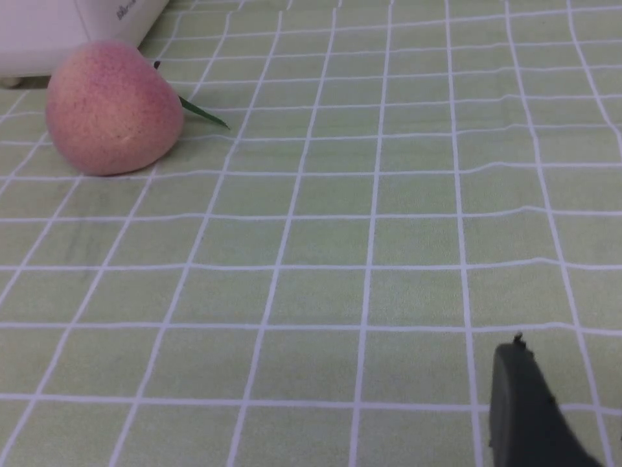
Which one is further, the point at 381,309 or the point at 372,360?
the point at 381,309

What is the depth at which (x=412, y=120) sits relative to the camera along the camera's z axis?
39.0 centimetres

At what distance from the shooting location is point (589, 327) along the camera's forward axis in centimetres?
25.4

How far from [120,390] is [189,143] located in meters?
0.19

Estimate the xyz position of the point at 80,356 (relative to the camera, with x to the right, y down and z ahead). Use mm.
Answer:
(-108, 58, 284)

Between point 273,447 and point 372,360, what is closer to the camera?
point 273,447

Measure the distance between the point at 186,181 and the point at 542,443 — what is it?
32.0 centimetres

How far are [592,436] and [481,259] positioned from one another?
0.10 m

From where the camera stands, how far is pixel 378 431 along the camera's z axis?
233mm

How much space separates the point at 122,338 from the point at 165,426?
57 mm

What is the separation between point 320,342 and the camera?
0.883 feet

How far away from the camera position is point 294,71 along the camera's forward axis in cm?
46.3

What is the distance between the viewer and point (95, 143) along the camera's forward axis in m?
0.35

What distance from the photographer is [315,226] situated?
1.074 ft

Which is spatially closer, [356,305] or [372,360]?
[372,360]

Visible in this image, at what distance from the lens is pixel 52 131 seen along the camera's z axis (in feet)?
1.19

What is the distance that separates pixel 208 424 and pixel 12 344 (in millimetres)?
116

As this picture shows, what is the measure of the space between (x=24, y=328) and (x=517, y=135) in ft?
0.98

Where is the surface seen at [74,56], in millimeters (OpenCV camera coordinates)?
(-136, -102, 353)

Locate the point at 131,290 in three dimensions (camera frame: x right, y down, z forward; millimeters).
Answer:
(-92, 29, 311)

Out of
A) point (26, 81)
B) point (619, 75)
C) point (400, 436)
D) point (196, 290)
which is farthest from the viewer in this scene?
point (26, 81)

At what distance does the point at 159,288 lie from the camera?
30.9cm

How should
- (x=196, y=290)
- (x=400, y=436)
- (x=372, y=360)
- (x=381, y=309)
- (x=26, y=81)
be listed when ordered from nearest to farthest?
(x=400, y=436)
(x=372, y=360)
(x=381, y=309)
(x=196, y=290)
(x=26, y=81)
